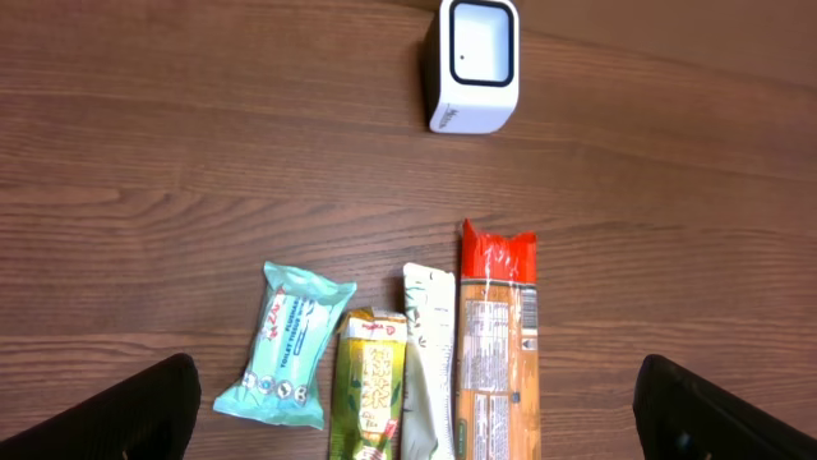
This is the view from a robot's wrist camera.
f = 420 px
<question>How far apart sideways are the gripper tips and the packet at (273, 396), and in what direction? In millimeters, please. A rough figure will do. Just the number. Count left as positive.</question>
<answer>109</answer>
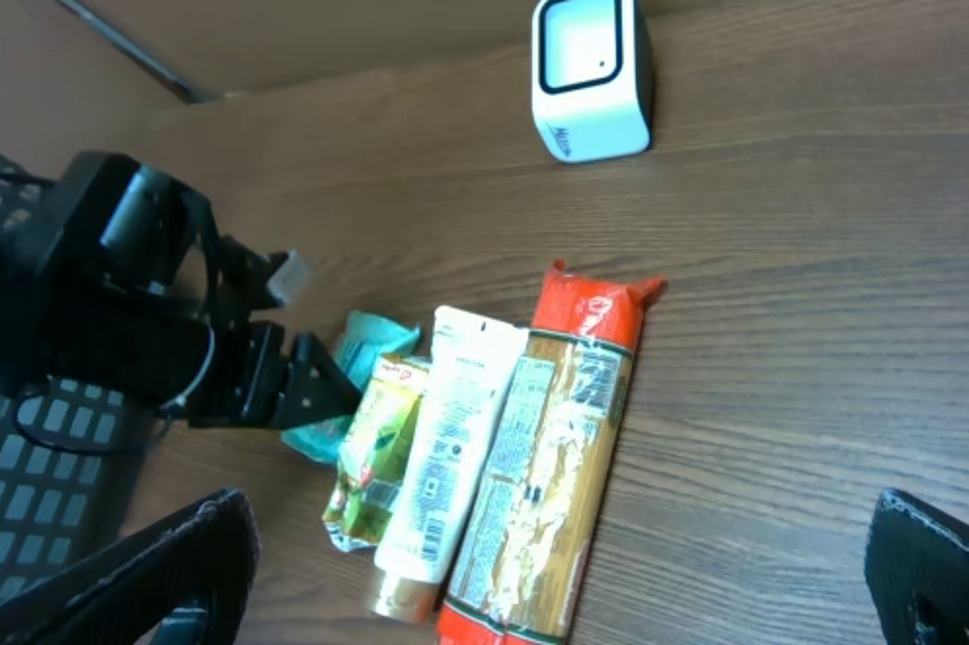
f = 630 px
<question>How far apart sideways are the gripper tips and the white tube at (478, 343), and in what direction? In millimeters, please. A rough figure will do. Just the number. Count left as positive.</question>
<answer>61</answer>
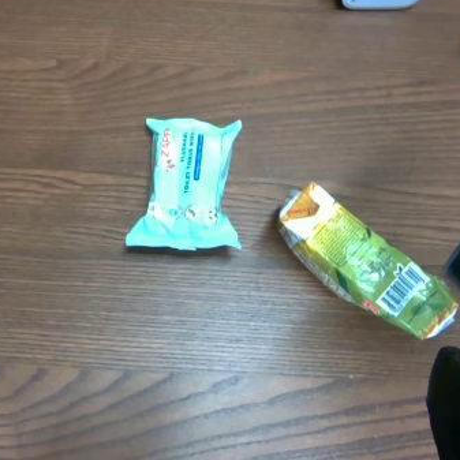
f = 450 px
<question>How far apart sideways are the gripper tips and the green packet at (361, 266), and in what direction? In millimeters, please. A rough figure will do. Just the number. Count left as positive.</question>
<answer>-121</answer>
